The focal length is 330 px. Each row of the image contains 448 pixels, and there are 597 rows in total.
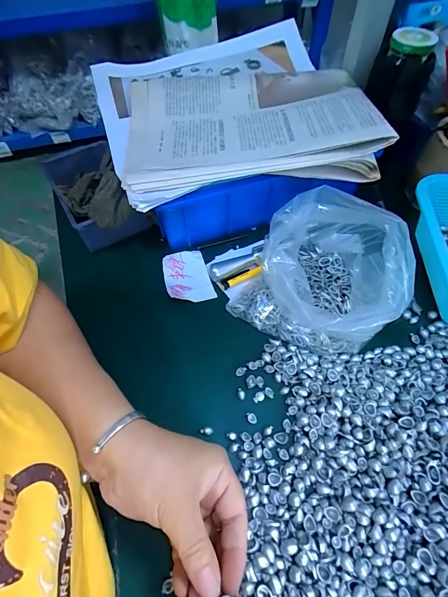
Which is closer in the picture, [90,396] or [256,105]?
[90,396]

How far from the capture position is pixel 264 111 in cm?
39.1

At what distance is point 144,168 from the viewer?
35.2 cm

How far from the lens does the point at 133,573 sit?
0.25 meters

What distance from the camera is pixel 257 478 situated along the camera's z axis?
27.9 centimetres

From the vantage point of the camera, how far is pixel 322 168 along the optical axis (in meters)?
0.34

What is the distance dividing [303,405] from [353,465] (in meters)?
0.06

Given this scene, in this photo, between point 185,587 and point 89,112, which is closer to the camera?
point 185,587

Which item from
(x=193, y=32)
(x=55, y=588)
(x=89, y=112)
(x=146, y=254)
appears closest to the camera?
(x=55, y=588)

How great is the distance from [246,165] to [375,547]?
0.35 metres

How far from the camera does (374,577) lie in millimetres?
245

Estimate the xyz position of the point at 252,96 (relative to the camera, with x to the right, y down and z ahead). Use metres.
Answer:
(0.035, -0.251, 0.407)

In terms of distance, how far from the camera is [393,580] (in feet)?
0.80

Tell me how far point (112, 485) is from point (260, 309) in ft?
0.69

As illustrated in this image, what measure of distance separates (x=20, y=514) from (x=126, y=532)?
131mm

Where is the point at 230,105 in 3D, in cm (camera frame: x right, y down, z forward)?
(0.8, -24.0, 40.8)

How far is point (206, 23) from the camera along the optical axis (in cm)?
121.9

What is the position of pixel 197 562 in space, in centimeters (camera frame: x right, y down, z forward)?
(-1.6, 16.0, 19.9)

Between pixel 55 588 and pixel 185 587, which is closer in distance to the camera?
pixel 55 588

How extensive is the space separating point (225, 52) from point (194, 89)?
102mm

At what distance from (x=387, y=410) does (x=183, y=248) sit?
288mm

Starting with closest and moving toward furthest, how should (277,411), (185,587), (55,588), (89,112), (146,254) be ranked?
1. (55,588)
2. (185,587)
3. (277,411)
4. (146,254)
5. (89,112)

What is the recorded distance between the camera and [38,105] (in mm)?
2035
